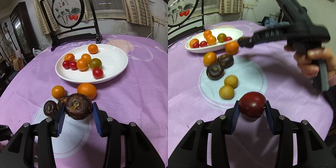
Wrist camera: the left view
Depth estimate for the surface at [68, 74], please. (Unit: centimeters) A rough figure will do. 26 cm, roughly.
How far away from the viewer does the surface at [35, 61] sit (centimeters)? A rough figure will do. Its depth is about 44 cm.
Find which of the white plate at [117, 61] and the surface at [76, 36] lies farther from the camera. My answer is the surface at [76, 36].
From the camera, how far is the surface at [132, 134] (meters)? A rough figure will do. It's about 0.05 m away.
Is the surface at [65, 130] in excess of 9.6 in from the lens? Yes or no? no
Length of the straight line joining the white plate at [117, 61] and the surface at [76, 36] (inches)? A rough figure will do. My estimate is 14 in.
